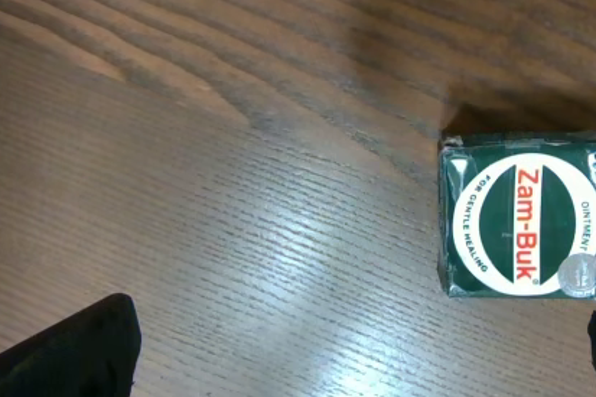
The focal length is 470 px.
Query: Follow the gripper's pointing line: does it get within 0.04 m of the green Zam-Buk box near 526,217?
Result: nope
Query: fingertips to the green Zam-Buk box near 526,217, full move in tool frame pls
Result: right by 0.062 m, down by 0.025 m, forward by 0.076 m
